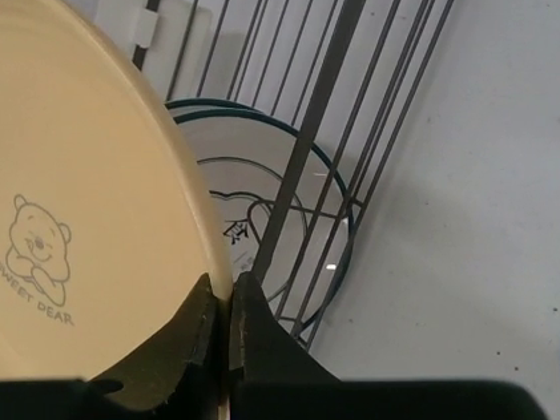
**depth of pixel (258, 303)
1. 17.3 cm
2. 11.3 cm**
2. 11.3 cm

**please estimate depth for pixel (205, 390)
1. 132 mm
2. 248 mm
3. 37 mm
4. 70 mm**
4. 70 mm

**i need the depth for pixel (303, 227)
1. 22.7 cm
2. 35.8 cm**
2. 35.8 cm

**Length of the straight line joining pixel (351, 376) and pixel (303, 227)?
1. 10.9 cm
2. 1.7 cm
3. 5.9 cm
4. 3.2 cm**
1. 10.9 cm

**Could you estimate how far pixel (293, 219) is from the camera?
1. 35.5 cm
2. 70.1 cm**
1. 35.5 cm

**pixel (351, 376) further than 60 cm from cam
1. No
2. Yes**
1. No

